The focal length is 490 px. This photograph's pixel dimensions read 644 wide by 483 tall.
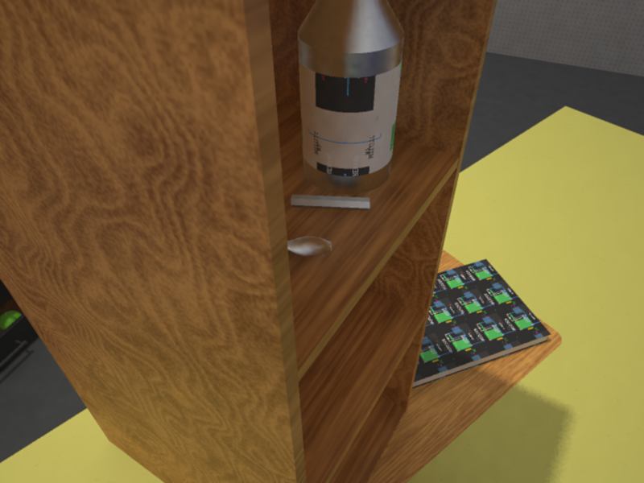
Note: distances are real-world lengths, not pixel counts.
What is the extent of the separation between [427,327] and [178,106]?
2.006 feet

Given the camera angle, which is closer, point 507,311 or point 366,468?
point 366,468

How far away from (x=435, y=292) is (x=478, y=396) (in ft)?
0.550

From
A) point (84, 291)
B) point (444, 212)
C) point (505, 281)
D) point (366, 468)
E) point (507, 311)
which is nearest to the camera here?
point (84, 291)

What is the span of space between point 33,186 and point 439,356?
1.810 feet

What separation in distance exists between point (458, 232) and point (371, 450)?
435 millimetres

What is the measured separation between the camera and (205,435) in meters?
0.351

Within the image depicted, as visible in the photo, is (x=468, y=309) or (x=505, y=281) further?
(x=505, y=281)

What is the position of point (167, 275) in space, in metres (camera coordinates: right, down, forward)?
(-0.070, 0.016, 0.224)

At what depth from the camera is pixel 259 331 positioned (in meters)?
0.208

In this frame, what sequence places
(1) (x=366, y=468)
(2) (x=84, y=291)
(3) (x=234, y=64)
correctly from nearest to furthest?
(3) (x=234, y=64) < (2) (x=84, y=291) < (1) (x=366, y=468)

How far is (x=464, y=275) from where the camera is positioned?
77.7 centimetres

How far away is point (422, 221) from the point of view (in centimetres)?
42.2

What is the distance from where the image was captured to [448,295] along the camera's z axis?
2.451 feet

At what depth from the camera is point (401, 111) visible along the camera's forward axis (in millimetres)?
369

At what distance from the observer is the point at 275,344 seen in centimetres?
20.7

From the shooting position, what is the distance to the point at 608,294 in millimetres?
769

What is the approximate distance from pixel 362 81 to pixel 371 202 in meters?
0.081

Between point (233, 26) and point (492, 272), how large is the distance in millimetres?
731

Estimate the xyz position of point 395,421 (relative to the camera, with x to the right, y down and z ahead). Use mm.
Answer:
(91, 222, 610)

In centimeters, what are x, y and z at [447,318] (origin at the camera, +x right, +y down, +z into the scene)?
(18.3, 11.2, 71.6)

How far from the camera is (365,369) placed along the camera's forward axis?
0.449 metres

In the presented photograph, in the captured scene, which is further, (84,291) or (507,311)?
(507,311)
